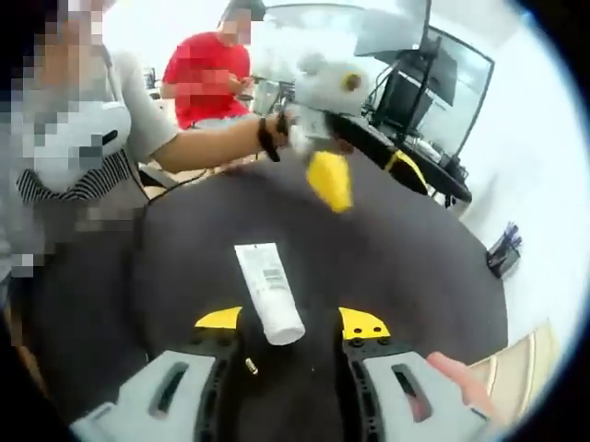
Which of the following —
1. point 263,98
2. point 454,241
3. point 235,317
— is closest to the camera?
point 235,317

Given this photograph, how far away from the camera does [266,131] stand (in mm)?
266

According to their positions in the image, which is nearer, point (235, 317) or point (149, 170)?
point (235, 317)

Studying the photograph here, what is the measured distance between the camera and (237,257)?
19.3 cm

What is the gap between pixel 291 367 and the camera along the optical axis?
12.6 centimetres

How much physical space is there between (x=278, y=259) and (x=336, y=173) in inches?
3.97

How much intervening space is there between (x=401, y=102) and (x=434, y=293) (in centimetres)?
95.4

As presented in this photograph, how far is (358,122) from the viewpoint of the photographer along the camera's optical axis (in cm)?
19.7

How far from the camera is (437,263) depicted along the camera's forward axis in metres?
0.265

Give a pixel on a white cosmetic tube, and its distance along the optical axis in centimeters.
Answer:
(269, 293), 14.1 centimeters

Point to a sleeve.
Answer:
(143, 115)

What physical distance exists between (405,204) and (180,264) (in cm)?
42.8

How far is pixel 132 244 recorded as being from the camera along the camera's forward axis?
0.529 feet

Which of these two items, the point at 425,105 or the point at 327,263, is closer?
the point at 327,263

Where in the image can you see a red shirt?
[207, 78]

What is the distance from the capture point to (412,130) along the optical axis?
35.19 inches

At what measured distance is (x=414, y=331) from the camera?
16.7 centimetres

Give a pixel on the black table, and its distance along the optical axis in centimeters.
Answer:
(184, 267), 16.7 centimeters

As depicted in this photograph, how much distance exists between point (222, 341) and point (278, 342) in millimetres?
65

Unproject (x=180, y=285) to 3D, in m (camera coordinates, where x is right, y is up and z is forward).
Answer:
(-0.104, -0.061, 0.152)

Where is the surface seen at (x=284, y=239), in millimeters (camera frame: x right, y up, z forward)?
(-10, -23, 226)
